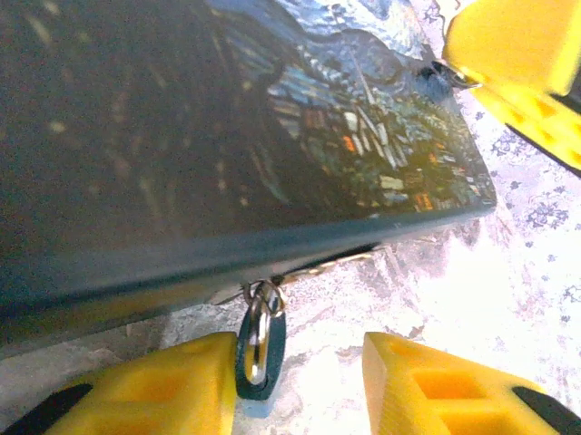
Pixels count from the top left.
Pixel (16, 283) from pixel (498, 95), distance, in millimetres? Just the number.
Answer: 121
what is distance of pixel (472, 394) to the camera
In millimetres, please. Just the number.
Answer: 66
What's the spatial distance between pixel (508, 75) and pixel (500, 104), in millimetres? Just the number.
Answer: 25
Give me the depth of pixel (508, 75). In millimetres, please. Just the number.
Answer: 91
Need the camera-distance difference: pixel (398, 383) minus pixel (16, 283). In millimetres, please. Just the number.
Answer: 31
